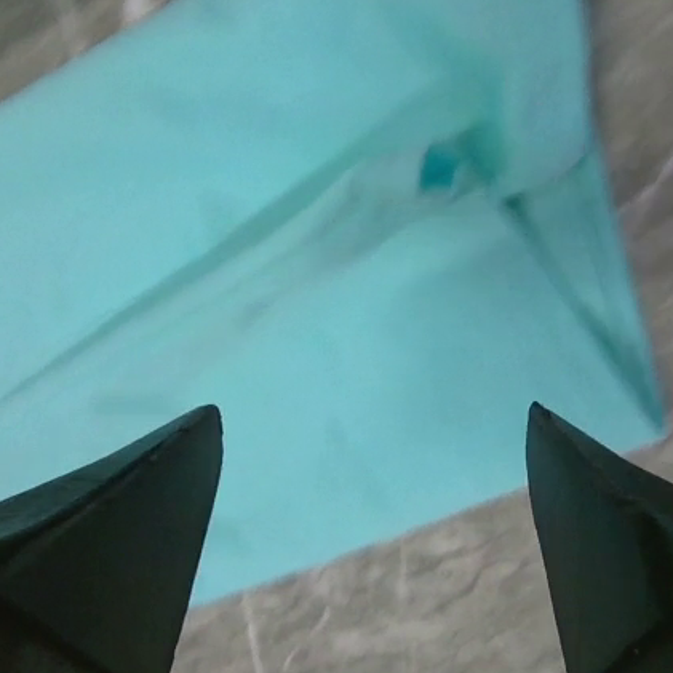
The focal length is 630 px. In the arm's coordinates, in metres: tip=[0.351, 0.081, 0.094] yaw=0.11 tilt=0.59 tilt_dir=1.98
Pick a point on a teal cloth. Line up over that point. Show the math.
Teal cloth: pixel (307, 205)
Spot straight below the gripper: (425, 327)
Offset right in the picture ≈ -0.043 m
Offset up in the picture ≈ 0.043 m
Picture right, in the arm's axes = (cos(yaw), sin(yaw)) = (cos(0.11), sin(0.11)) = (0.994, 0.110)
Picture up, in the arm's axes = (-sin(yaw), cos(yaw)) = (-0.110, 0.994)
Move = offset right * picture right + offset up * picture up = -0.043 * (0.994, 0.110) + 0.043 * (-0.110, 0.994) = (-0.047, 0.038) m
New position = tip + move = (0.351, 0.081) + (-0.047, 0.038) = (0.304, 0.119) m
Distance to move = sqrt((-0.047)^2 + 0.038^2) = 0.060 m
Lined up before the move (within 0.02 m)? 0.060 >= 0.02, so no
